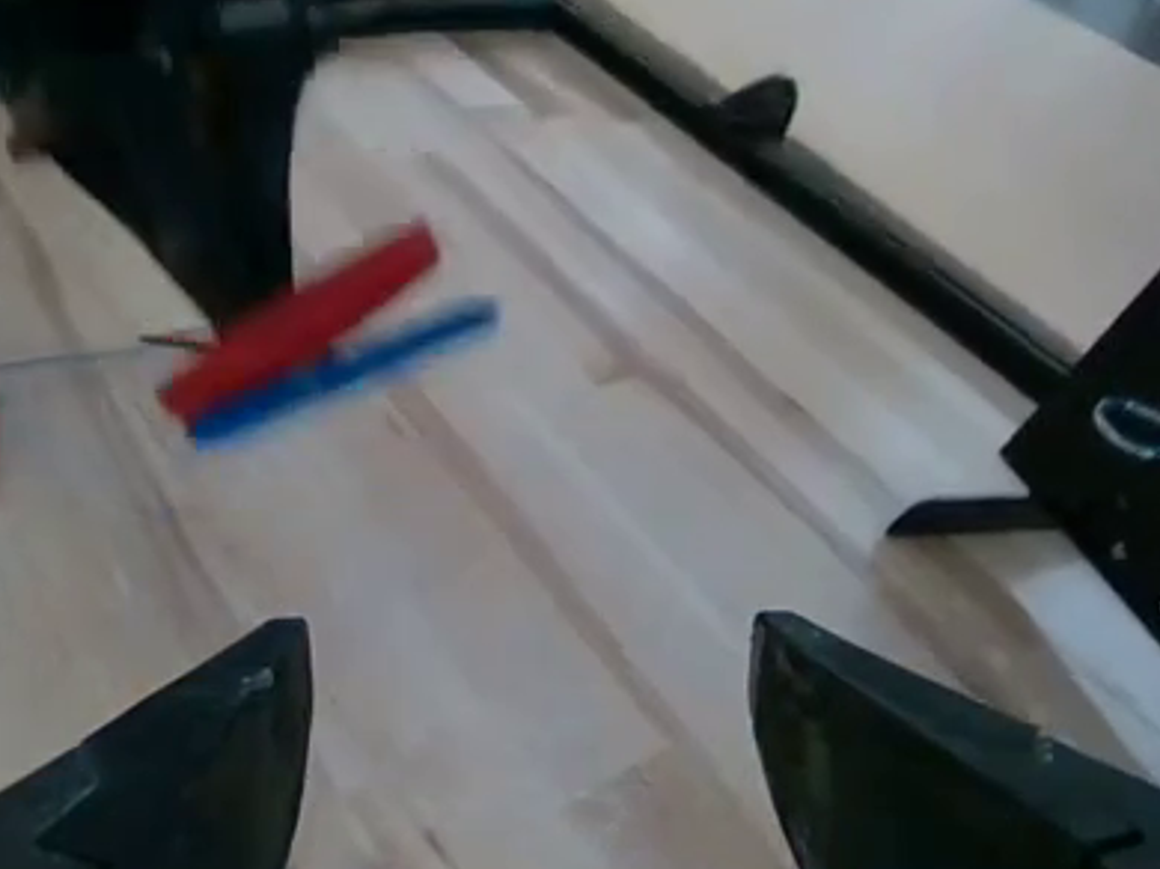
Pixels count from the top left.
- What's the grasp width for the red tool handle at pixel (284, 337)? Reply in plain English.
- The red tool handle at pixel (284, 337) is approximately 1.6 cm in width.
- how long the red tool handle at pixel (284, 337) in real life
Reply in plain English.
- The longest side of the red tool handle at pixel (284, 337) is approximately 7.2 cm.
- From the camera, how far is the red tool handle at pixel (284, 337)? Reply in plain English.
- The distance from the camera to the red tool handle at pixel (284, 337) is 20.6 cm.
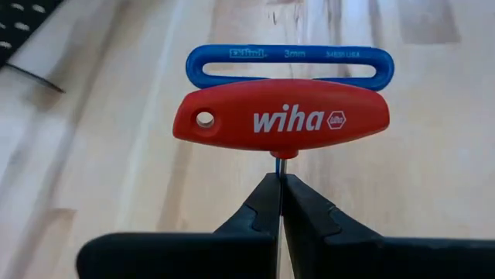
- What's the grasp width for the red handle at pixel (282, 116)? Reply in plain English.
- The red handle at pixel (282, 116) is approximately 2.7 cm in width.
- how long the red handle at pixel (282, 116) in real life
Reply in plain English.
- The longest side of the red handle at pixel (282, 116) is approximately 7.5 cm.
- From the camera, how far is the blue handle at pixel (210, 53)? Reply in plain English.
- The distance from the camera to the blue handle at pixel (210, 53) is 9.8 cm.
